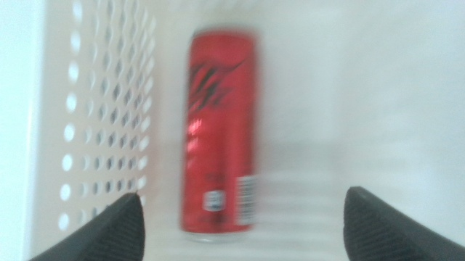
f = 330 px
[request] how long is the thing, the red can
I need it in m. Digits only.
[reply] 0.127
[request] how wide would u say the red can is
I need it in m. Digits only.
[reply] 0.044
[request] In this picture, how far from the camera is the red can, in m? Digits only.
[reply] 0.208
